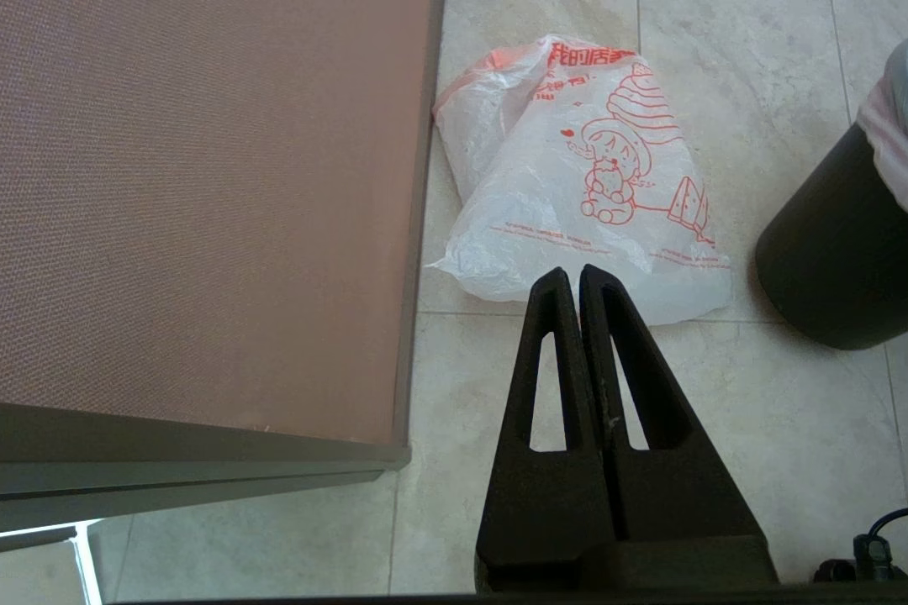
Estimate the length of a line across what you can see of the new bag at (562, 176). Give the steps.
Actual size ≈ 31.9 cm
Opposite edges: (452, 170), (705, 185)
Size in the image = sqrt((705 - 452)^2 + (185 - 170)^2) = 253 px
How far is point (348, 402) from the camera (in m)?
0.45
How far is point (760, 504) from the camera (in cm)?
65.4
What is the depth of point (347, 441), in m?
0.43
